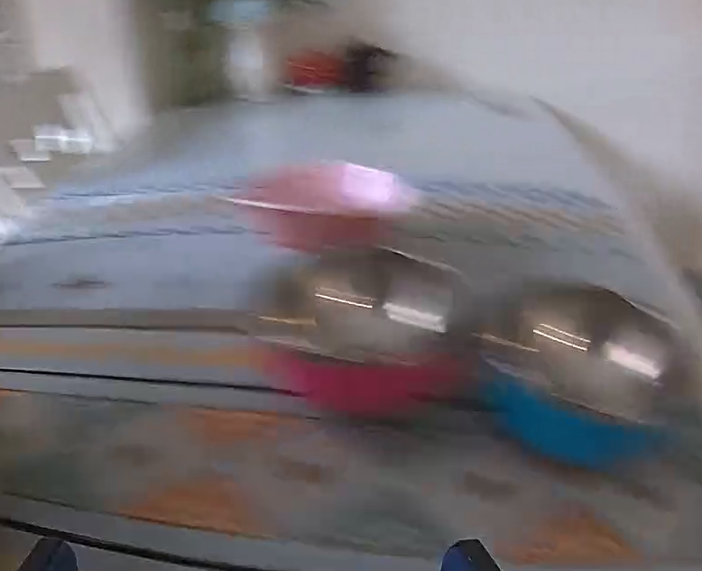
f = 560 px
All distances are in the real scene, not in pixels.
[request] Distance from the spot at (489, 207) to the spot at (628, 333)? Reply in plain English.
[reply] Estimated: 29.0 cm.
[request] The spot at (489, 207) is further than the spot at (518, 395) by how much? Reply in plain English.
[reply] 30.6 cm behind.
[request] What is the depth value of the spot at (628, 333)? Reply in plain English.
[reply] It's 30.2 cm away.
